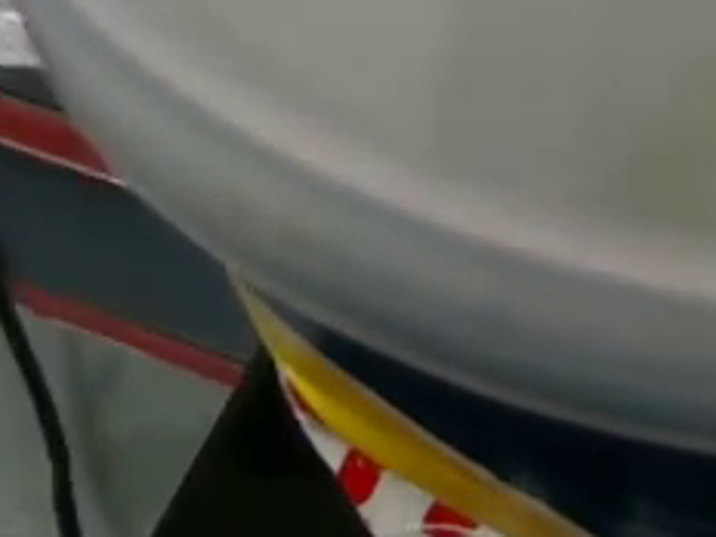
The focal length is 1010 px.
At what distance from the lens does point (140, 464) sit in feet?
3.934

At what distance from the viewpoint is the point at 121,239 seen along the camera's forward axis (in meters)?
1.163

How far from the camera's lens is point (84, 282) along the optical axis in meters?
1.155

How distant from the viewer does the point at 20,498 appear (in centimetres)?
120.2

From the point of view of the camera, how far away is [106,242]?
1.166 meters

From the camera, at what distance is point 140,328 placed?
1.134 meters

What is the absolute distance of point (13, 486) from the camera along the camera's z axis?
3.959 ft

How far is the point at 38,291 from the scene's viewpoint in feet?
3.806
